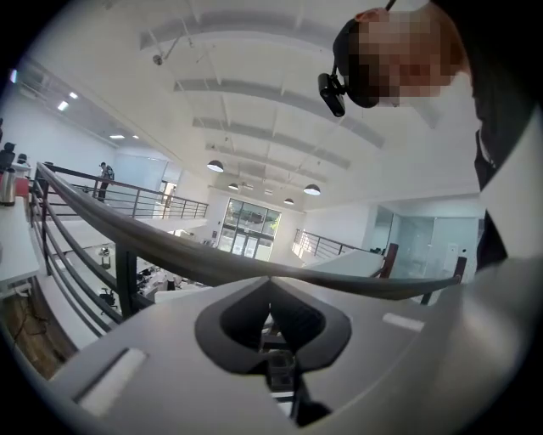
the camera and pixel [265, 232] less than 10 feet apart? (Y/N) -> N
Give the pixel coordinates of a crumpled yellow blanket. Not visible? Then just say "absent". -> absent
